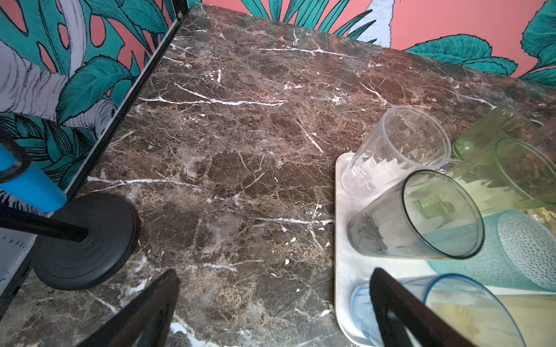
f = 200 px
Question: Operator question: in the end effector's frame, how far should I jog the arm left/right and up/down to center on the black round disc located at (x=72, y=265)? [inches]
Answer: left: 9.5; down: 4.6

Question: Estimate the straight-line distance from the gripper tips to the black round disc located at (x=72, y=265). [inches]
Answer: 11.3

